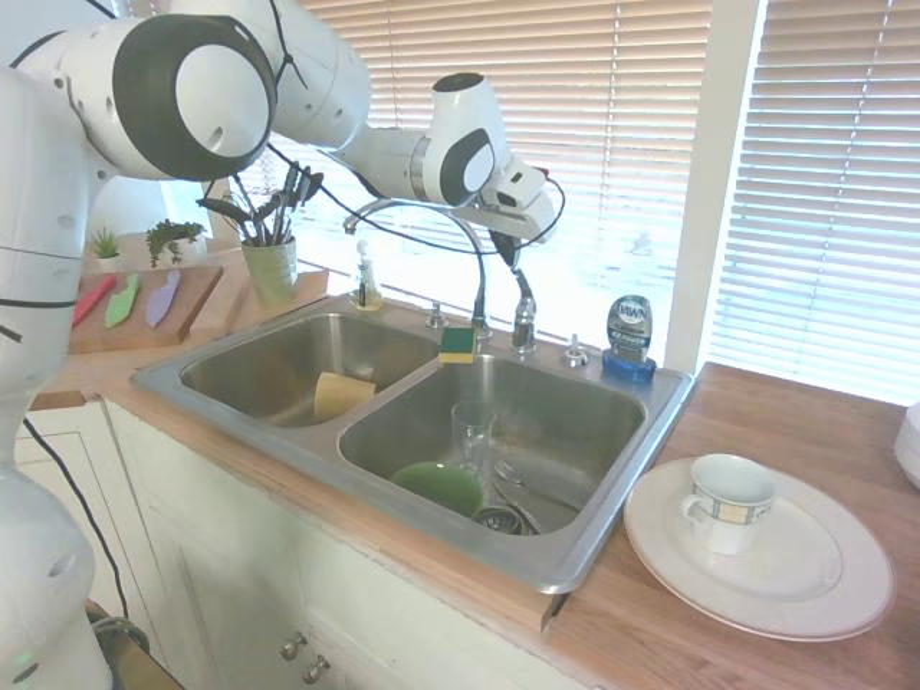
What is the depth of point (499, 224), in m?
0.88
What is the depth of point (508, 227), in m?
0.87
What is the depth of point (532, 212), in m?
0.80
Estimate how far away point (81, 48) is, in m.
0.36
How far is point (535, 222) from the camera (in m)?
0.81
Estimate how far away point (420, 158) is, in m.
0.70
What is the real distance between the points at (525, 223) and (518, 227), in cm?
2.2
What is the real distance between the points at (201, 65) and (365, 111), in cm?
21.4
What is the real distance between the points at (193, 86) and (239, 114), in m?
0.03
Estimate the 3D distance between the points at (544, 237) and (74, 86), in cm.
60.2
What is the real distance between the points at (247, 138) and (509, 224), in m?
0.53
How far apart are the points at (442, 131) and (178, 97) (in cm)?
40.5
